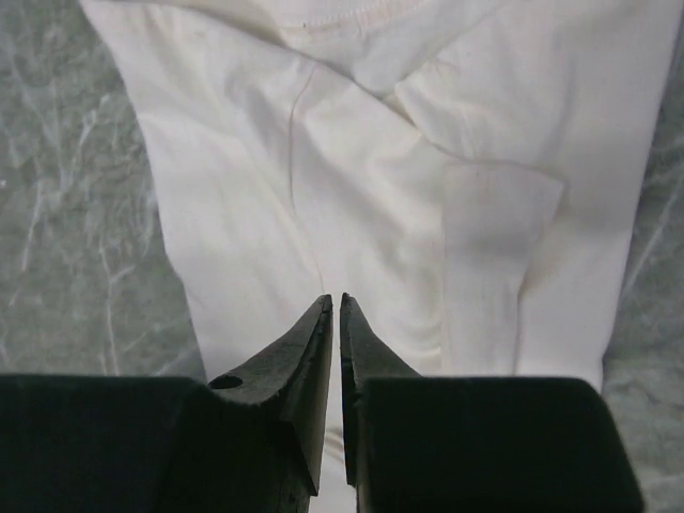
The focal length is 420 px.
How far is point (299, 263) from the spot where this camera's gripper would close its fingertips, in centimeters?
9.5

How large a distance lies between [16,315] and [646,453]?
1.475 feet

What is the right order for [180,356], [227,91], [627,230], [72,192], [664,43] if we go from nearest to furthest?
[664,43] < [627,230] < [227,91] < [72,192] < [180,356]

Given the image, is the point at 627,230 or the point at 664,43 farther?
the point at 627,230

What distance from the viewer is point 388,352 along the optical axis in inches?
3.71

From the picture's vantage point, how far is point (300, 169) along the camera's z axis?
219 mm

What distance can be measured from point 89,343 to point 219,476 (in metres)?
0.349

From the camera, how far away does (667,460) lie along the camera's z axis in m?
0.217

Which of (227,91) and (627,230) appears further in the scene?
(227,91)

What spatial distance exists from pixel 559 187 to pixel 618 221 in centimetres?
2.9

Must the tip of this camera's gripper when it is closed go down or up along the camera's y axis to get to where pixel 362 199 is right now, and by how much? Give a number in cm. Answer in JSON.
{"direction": "up", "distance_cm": 4.6}

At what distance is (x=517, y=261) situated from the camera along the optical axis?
0.665 ft

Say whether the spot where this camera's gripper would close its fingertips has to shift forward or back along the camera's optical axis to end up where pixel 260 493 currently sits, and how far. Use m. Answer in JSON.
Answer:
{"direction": "back", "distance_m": 0.097}

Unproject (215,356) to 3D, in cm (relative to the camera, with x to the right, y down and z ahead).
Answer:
(-9.3, 7.0, 28.7)

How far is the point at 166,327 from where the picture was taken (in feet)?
0.958

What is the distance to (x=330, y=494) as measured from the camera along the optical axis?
7.4 cm

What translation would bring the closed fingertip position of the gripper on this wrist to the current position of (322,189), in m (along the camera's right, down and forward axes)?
(-0.010, -0.052, 0.070)

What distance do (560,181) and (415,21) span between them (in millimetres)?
94

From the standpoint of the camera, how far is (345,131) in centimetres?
20.5

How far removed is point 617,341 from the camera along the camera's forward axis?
0.664 feet

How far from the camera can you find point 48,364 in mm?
351

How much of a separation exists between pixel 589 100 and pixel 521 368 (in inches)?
5.28

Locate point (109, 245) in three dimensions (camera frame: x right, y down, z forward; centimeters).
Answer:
(-16.2, -0.6, 28.0)

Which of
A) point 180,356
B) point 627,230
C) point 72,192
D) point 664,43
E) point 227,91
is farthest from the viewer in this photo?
point 180,356

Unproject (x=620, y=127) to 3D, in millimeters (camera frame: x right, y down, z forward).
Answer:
(110, -52, 170)

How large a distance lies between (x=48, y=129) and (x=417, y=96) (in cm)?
23.0

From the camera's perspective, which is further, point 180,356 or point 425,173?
point 180,356
